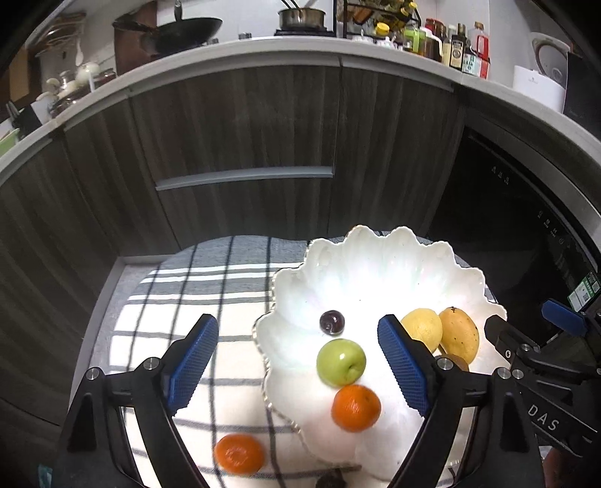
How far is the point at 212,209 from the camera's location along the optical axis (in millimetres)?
747

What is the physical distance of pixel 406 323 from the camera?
0.215 metres

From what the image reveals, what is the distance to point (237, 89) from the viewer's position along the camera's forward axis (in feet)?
1.540

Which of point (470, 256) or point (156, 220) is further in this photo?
point (156, 220)

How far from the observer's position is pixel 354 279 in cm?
28.9

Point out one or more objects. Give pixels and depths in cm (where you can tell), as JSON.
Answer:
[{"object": "dark fruit", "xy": [331, 480]}, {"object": "white scalloped bowl", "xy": [394, 263], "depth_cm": 29.0}, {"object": "dark plum", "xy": [332, 321], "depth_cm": 24.4}, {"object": "checked cloth", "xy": [209, 300], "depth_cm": 29.5}, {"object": "green apple", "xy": [340, 362], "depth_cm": 19.2}, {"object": "lemon", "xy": [422, 328], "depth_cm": 20.2}]

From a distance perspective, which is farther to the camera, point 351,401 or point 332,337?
point 332,337

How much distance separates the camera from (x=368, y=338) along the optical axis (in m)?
0.253

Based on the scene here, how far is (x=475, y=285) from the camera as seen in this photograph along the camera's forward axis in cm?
23.2

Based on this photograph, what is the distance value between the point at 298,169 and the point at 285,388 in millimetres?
618

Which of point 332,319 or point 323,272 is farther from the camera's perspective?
point 323,272

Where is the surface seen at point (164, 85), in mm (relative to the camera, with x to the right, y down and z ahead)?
(-362, -461, 417)

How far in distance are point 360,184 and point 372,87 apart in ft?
1.059

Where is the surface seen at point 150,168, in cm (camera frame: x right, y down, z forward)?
(-48.1, -28.4, 60.2)

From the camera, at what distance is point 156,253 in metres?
0.883

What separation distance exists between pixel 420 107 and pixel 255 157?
1.715ft

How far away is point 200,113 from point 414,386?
0.693m

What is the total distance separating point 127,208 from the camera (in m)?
0.694
